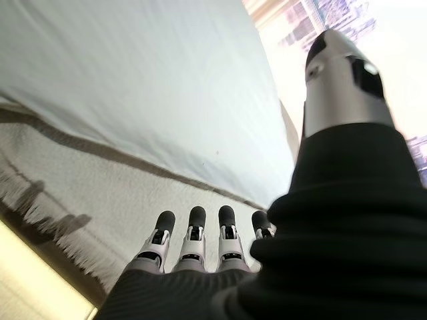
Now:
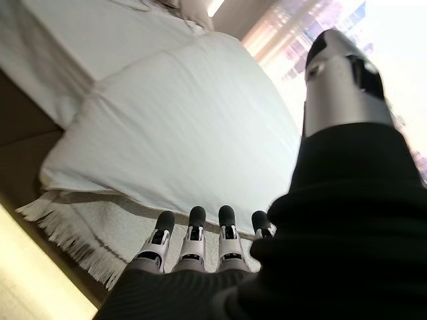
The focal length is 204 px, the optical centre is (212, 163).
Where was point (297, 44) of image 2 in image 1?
[300, 7]
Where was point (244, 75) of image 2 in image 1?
[227, 19]
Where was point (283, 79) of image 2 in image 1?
[279, 44]
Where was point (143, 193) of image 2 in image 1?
[64, 118]
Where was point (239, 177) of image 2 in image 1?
[190, 122]
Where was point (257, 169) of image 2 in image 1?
[216, 118]
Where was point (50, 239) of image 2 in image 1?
out of view
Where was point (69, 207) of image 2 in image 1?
out of view
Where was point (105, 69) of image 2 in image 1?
out of view
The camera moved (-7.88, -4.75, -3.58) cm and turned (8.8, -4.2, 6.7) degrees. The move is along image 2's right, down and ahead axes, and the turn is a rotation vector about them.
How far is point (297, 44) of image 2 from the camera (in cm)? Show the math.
Match in image 1: (300, 7)
Lens distortion: small
With the camera's turn undone = (300, 7) rotated by (-8.8, 4.2, -6.7) degrees = (292, 39)
Parallax in x = 292 - 297 = -5 px, too small to triangulate
Estimated depth ≈ 262.7 cm
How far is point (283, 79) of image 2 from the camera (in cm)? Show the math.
Match in image 1: (279, 44)
Lens distortion: small
With the camera's turn undone = (279, 44) rotated by (-8.8, 4.2, -6.7) degrees = (278, 73)
Parallax in y = 73 - 79 = -6 px, too small to triangulate
Estimated depth ≈ 293.9 cm
